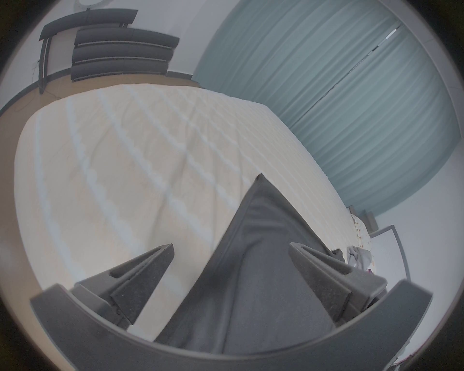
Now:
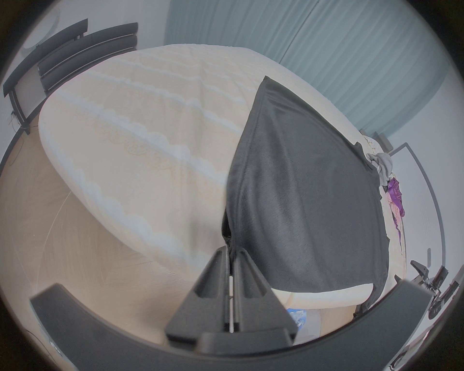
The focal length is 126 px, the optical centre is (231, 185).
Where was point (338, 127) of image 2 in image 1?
[325, 225]
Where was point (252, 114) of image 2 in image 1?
[211, 263]
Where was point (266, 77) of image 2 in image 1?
[260, 177]
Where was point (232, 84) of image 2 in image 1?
[210, 194]
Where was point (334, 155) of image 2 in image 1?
[301, 285]
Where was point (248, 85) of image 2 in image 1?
[233, 191]
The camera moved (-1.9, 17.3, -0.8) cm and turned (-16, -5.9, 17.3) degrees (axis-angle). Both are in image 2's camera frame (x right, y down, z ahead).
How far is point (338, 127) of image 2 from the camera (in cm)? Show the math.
Match in image 1: (325, 225)
Lens distortion: too large to triangulate
Depth ≈ 41.2 cm
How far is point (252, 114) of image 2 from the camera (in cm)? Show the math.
Match in image 1: (211, 263)
Lens distortion: too large to triangulate
Depth ≈ 18.1 cm
